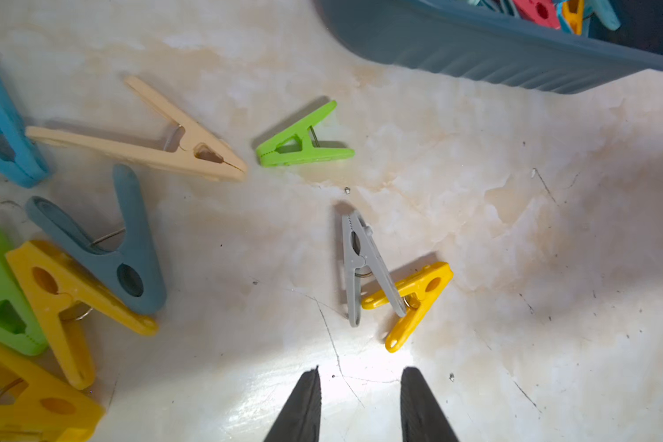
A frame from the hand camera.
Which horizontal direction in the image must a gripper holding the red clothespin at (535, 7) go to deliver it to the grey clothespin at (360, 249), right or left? left
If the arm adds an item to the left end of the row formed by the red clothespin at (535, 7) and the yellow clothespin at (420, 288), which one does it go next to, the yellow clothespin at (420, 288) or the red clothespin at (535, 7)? the yellow clothespin
